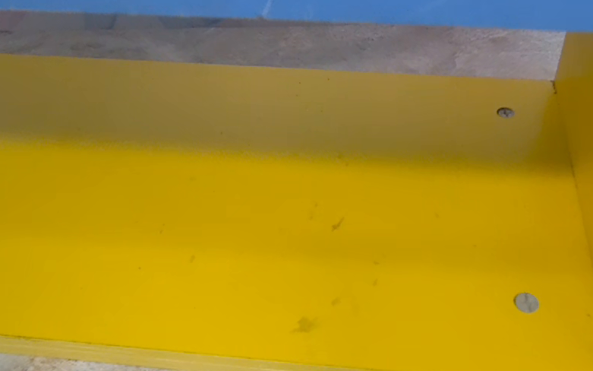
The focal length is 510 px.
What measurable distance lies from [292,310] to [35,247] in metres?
0.123

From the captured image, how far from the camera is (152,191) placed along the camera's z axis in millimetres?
269

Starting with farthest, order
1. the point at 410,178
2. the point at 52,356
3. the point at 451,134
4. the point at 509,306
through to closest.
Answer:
the point at 451,134
the point at 410,178
the point at 52,356
the point at 509,306

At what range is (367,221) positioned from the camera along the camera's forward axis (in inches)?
9.34

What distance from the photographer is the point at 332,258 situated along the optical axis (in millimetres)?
224

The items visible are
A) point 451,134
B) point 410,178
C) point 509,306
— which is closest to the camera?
point 509,306

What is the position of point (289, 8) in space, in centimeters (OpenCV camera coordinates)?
(0.0, -3.0, 10.3)

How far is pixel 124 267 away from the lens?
0.234 metres

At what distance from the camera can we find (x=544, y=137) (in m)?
0.264

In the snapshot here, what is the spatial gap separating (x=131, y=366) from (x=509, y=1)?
186mm

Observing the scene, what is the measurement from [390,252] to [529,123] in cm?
11.8

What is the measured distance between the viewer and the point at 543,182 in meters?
0.241

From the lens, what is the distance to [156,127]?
307 mm

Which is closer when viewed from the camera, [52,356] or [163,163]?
[52,356]

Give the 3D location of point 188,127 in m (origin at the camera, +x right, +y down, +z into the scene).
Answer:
(-0.057, -0.028, 0.304)

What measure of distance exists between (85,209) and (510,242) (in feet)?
0.655

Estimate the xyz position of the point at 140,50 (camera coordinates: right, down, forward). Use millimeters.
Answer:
(-110, -89, 419)

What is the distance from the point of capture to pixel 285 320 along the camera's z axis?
20.3 cm

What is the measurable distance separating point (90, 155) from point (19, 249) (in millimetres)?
62

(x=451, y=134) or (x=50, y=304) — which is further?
(x=451, y=134)

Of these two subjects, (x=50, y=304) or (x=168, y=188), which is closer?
(x=50, y=304)

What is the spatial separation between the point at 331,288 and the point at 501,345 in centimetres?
7.3

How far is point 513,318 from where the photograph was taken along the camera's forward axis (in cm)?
18.8
